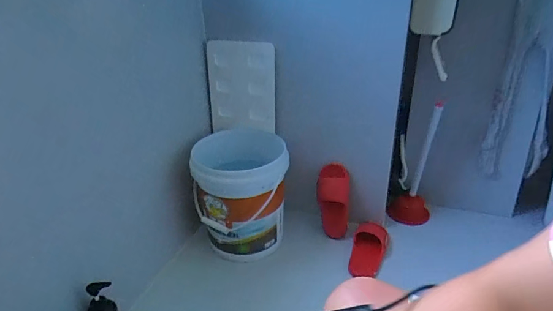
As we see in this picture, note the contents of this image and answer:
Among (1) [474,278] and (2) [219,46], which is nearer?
(1) [474,278]

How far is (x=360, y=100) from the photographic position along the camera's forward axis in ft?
3.947

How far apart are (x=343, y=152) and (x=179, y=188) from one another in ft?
1.927

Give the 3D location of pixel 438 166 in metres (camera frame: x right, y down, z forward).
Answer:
(0.599, 0.042, 1.326)

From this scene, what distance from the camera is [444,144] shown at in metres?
1.295

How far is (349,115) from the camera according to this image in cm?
117.1

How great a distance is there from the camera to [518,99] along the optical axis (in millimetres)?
1233

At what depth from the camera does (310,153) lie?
1190mm

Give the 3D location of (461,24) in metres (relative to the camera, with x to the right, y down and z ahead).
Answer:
(0.559, -0.394, 1.081)

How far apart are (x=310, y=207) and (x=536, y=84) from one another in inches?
34.65

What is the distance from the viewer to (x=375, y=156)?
1362mm

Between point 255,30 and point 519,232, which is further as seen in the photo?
point 519,232

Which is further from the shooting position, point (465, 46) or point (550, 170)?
point (550, 170)

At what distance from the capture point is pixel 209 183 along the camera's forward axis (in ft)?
3.394

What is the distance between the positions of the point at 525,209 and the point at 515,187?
89 mm

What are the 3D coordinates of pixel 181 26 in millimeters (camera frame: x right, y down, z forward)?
(-297, -401, 1116)

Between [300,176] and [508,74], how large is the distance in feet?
2.568

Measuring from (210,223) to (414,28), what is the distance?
0.930 metres

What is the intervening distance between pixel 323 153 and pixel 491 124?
0.613m

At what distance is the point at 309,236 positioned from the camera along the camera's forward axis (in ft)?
4.300

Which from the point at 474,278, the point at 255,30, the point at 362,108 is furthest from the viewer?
the point at 362,108

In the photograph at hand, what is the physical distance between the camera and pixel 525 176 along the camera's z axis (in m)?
1.305

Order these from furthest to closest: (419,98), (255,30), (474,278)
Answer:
(419,98) → (255,30) → (474,278)
